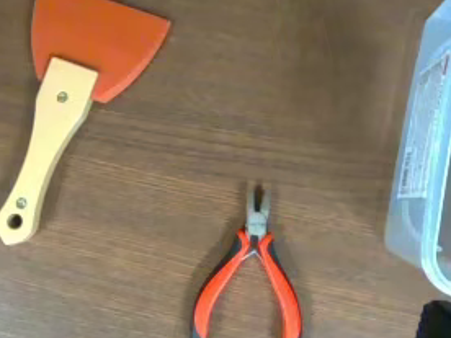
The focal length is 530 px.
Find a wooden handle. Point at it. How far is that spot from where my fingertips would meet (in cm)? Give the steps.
Where the fingertips would meet: at (162, 332), depth ≈ 9.5 cm
Wooden handle: at (62, 100), depth ≈ 36.2 cm
Ahead = object depth − fingertip depth = 36.2 − 9.5 = 26.7 cm
Right of the fingertips ≈ -7.1 cm
Down from the fingertips ≈ -6.4 cm
Distance = √(ahead² + right² + down²) = √(26.7² + (-7.1)² + (-6.4)²) = 28.4 cm
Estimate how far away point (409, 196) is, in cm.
30.5
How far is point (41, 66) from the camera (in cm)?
36.9
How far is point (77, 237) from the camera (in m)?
0.36
